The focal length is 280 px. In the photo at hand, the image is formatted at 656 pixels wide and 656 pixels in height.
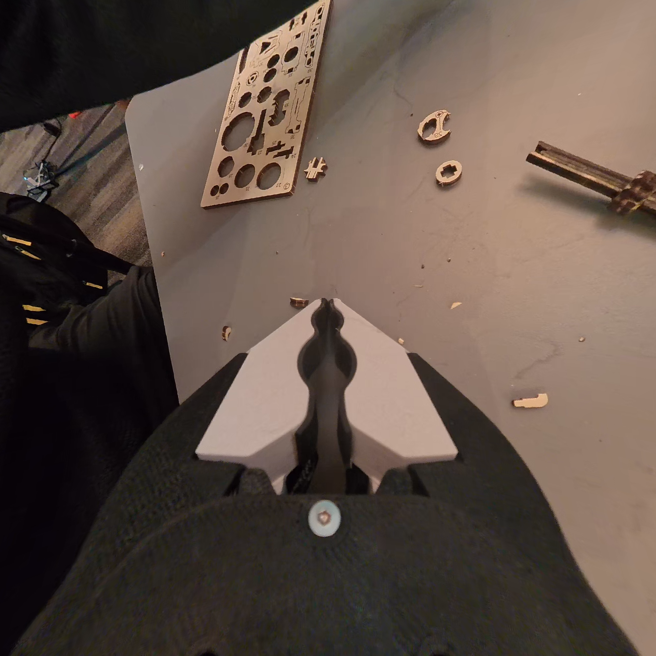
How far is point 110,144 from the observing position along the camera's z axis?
2025 millimetres

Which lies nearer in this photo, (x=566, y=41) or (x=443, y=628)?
(x=443, y=628)

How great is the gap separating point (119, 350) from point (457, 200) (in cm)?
31.2

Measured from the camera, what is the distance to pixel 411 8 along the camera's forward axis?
0.175m

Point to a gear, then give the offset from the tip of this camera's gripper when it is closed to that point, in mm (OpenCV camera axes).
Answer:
(596, 184), offset (102, -40, -48)

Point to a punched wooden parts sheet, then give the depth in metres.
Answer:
[262,106], 0.217 metres

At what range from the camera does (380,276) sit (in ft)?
0.483

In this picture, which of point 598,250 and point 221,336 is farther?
point 221,336

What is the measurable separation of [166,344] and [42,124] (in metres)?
4.100

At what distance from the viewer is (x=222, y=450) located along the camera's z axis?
0.064 meters

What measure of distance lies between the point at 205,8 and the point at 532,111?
169 mm

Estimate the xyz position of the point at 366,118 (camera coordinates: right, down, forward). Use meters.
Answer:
(0.024, -0.132, 0.173)

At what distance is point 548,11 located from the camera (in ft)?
0.448

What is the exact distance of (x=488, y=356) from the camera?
0.118 meters

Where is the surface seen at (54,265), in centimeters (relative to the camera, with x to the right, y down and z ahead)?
(-94.1, -21.3, 94.7)

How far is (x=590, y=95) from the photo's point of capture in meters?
0.121

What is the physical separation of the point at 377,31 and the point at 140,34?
14.6 cm

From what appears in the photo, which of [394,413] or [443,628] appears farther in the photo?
[394,413]

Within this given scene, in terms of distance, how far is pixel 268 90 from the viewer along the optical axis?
224 millimetres

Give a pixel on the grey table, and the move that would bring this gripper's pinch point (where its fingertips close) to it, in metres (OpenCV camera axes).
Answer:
[461, 266], offset (0.063, -0.014, -0.022)
